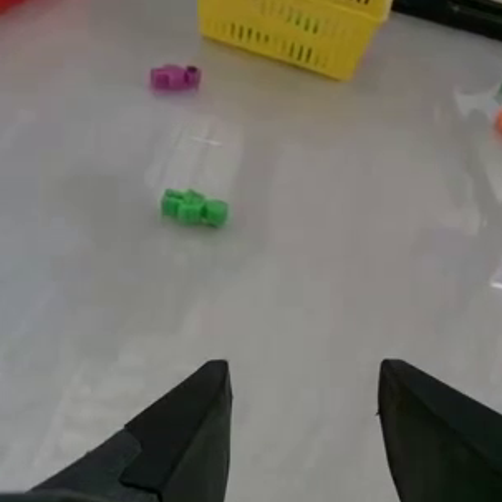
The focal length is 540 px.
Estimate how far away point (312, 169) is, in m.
0.337
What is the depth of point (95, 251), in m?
0.248
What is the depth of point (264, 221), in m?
0.291
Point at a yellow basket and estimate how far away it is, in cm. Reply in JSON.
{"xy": [280, 24], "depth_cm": 39.9}
